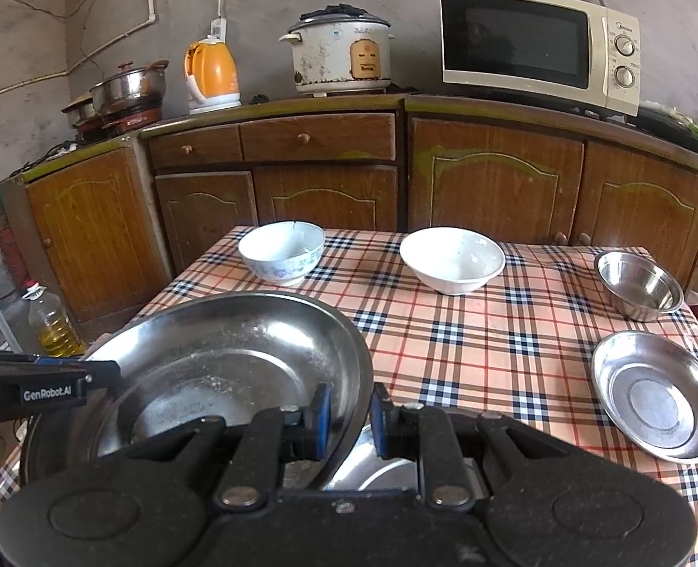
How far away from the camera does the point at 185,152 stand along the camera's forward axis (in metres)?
0.88

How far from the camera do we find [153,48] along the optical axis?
1231 mm

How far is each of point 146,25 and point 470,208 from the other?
167.3 cm

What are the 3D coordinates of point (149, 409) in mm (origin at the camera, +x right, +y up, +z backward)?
(-120, -74, -182)

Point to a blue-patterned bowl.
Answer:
(281, 251)

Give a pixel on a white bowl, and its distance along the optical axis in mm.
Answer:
[453, 258], 559 mm

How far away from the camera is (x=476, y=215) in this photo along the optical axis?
757mm

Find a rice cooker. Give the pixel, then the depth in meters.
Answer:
(339, 53), 0.789 meters

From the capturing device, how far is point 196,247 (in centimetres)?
107.2

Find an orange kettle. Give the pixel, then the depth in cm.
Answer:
[211,77], 88.5 cm

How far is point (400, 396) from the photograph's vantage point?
364 millimetres

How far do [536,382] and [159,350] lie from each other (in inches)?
14.85

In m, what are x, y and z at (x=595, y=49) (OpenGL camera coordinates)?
(0.526, 0.513, -0.512)

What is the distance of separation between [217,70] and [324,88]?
13.66 inches

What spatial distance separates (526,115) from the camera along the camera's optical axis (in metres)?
0.61

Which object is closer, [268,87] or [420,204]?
[420,204]

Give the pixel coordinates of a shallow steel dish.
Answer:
(658,396)

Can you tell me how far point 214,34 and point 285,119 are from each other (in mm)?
826

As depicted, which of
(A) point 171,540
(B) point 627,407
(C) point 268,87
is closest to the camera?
(A) point 171,540

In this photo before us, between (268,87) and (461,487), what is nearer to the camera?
(461,487)

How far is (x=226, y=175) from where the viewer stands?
89.9 centimetres

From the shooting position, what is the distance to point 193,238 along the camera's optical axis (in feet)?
3.47

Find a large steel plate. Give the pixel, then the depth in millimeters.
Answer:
(228, 353), 211 millimeters
